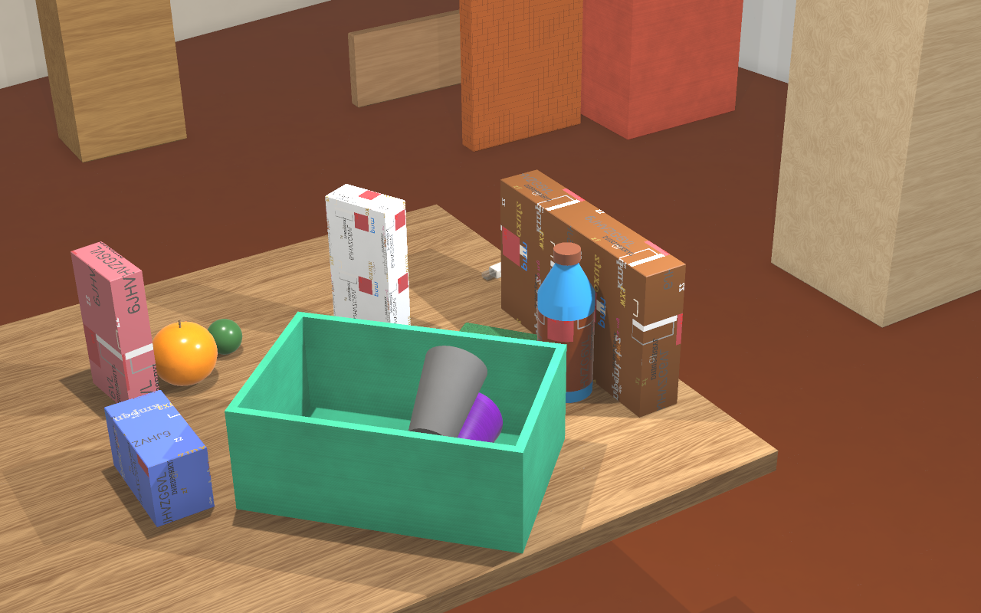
| the ball at column 226, row 336 distance from viewpoint | 172cm. |
| the bottle at column 569, row 318 camera depth | 160cm. |
| the spot at pixel column 561, row 321 distance from viewpoint | 160cm. |
| the box at column 115, row 322 z-depth | 158cm. |
